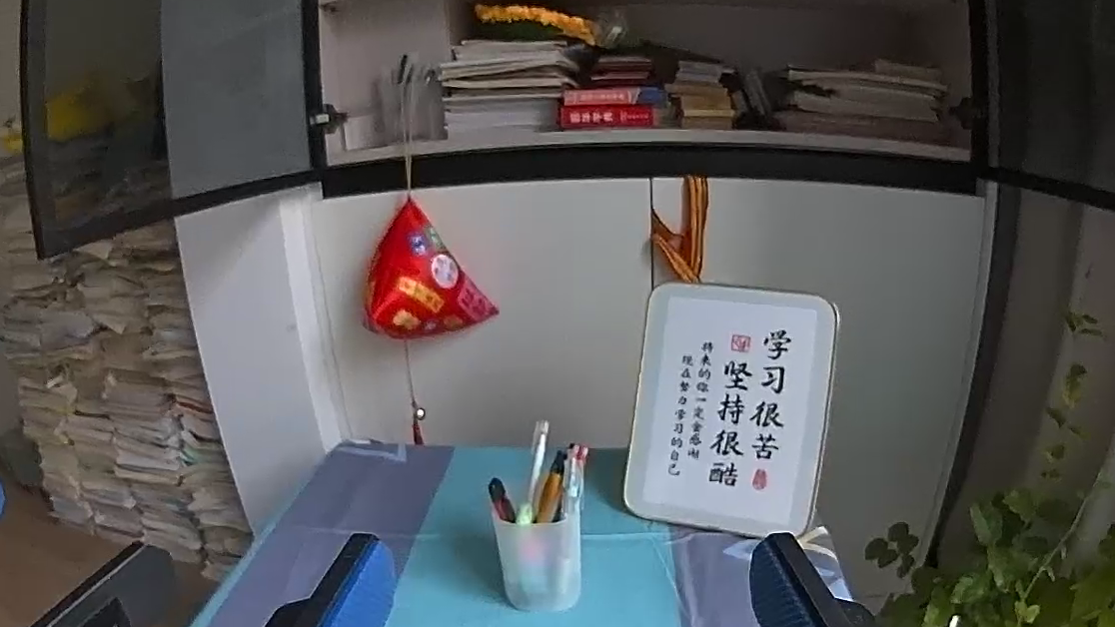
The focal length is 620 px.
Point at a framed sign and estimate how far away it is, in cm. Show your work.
Pixel: (737, 366)
Edges: (716, 529), (748, 288)
Size in pixels = sqrt((748 - 716)^2 + (529 - 288)^2) = 243 px
True size ≈ 23.6 cm
Distance = focal length * true size / size in pixels = 620 * 23.6 / 243 = 60.2 cm
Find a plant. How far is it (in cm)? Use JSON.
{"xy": [1026, 619], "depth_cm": 48.4}
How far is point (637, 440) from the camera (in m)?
0.61
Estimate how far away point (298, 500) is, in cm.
64.3
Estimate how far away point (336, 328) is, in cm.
94.3
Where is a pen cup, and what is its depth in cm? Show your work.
Pixel: (538, 555)
Edges: (499, 562), (579, 561)
Size in pixels = sqrt((579 - 499)^2 + (562 - 561)^2) = 80 px
True size ≈ 6.4 cm
Distance = focal length * true size / size in pixels = 620 * 6.4 / 80 = 49.6 cm
